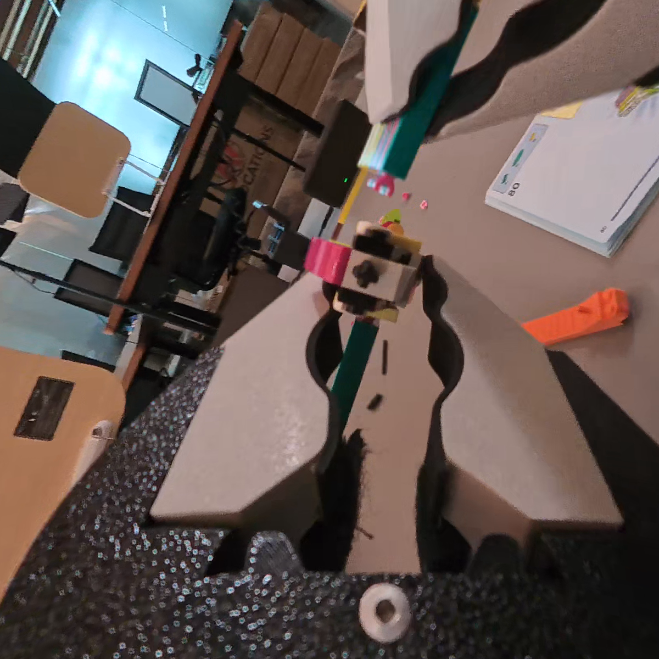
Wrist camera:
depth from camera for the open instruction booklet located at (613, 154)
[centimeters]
23.2
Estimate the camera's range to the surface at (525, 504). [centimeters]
6.3
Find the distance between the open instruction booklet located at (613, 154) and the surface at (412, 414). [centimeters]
21.3
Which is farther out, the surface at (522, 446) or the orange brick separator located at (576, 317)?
orange brick separator located at (576, 317)
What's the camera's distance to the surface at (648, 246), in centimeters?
20.1
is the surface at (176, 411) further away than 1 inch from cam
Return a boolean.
true
